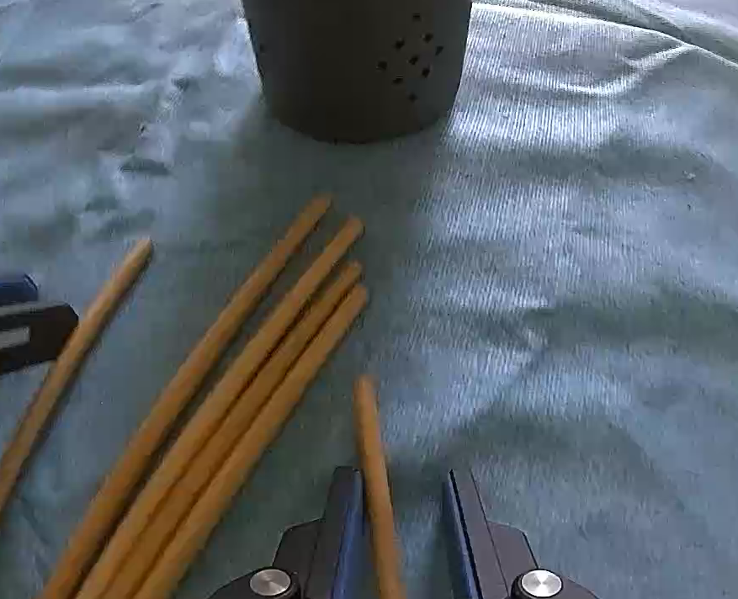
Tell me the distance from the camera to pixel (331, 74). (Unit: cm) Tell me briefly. Maybe 15.0 cm.
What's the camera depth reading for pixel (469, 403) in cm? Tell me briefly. 13.4 cm, roughly.
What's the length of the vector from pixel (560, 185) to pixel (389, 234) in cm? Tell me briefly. Around 6.2 cm, point to point.
